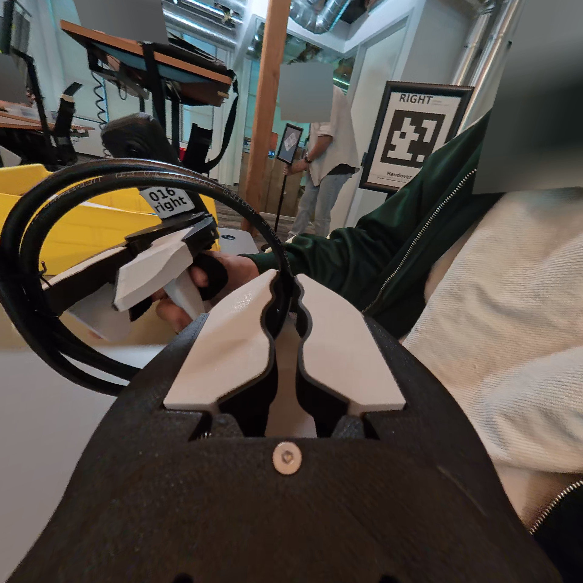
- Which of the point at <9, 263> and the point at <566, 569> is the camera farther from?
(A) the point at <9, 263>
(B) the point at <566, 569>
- B
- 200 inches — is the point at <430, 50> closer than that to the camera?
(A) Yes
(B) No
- A
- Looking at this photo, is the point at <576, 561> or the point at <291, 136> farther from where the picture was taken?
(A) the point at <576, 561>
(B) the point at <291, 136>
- B
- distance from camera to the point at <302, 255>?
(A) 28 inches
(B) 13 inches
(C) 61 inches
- B
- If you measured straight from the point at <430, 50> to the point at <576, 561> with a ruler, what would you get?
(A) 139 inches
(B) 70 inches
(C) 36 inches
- A
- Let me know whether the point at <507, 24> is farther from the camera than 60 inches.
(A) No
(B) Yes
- B
